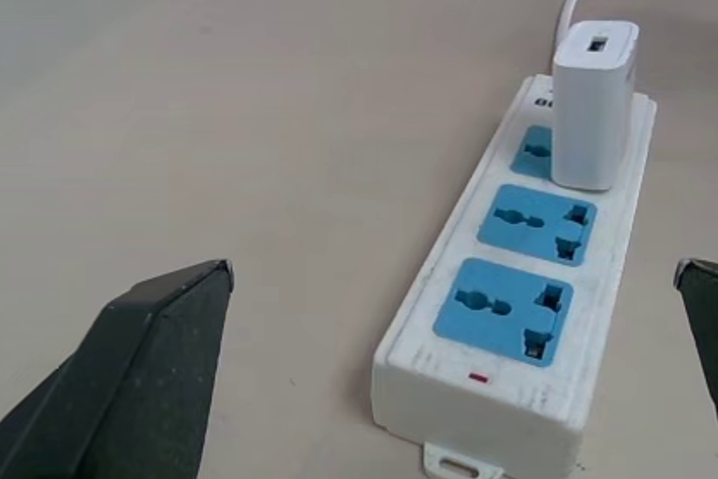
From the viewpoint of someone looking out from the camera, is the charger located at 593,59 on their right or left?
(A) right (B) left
A
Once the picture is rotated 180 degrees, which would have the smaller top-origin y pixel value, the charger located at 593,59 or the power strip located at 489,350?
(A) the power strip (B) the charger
A
